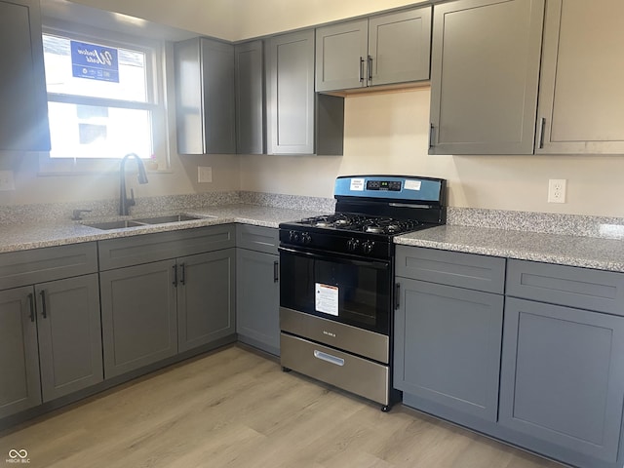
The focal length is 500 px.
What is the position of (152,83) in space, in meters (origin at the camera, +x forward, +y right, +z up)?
(3.52, -1.13, 1.06)

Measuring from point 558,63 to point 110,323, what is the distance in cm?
254

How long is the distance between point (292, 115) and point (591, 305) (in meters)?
2.08

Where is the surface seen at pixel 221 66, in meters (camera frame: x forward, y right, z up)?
(3.49, -0.63, 1.17)

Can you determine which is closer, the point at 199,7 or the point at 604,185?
the point at 604,185

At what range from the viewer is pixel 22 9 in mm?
2473

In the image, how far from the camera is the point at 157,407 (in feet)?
8.55

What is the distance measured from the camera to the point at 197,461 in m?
2.16

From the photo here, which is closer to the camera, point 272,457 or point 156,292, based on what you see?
point 272,457

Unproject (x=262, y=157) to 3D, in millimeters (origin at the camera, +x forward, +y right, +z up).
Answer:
(3883, -384, 596)

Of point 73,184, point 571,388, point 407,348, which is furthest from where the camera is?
point 73,184

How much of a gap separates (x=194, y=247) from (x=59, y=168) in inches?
37.1

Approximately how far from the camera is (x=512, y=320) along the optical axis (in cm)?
215

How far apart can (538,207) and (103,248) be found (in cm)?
228

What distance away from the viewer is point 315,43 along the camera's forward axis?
305cm

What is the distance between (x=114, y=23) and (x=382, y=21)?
165 centimetres

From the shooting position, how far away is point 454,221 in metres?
2.88

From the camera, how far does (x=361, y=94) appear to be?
3.20m

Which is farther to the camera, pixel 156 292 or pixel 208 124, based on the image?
pixel 208 124

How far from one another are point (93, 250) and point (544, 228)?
2.33m

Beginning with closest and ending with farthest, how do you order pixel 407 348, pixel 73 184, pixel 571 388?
pixel 571 388
pixel 407 348
pixel 73 184

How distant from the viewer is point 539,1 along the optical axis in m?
2.20

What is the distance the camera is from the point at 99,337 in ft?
8.68
